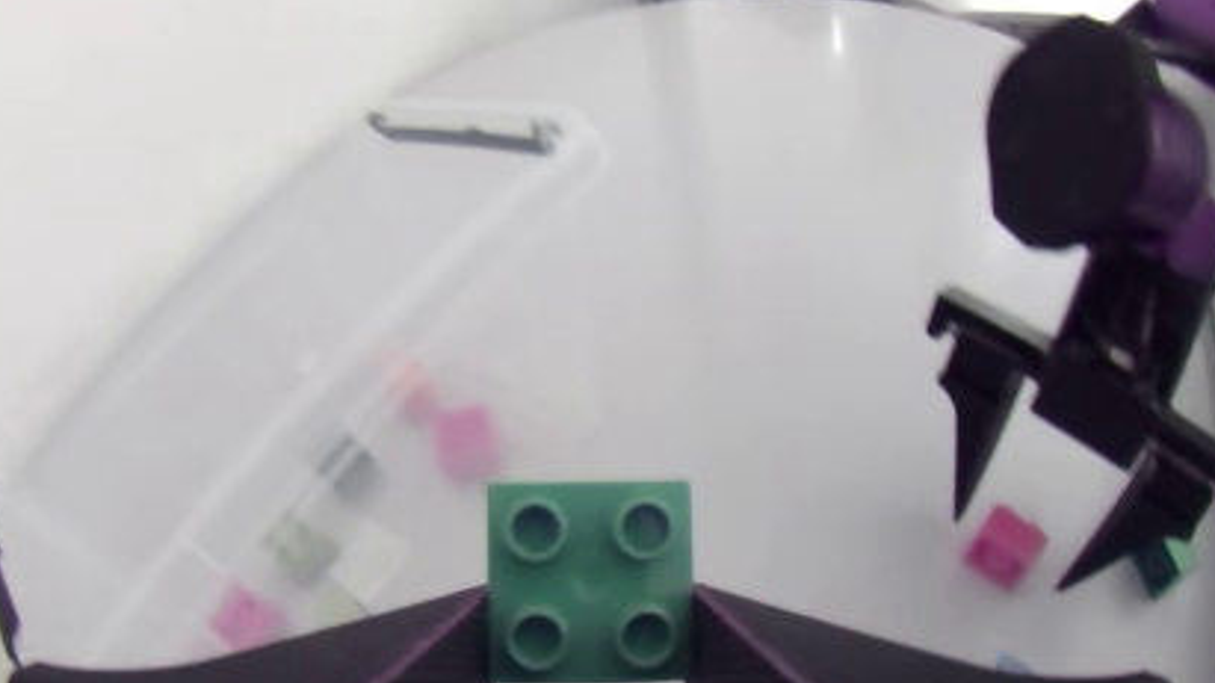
Q: Give your best guess for how wide the green brick is.
1: 29 millimetres 2: 50 millimetres
A: 1
Q: Which is nearer to the camera, would you say: the green brick or the container?
1: the green brick 2: the container
A: 1
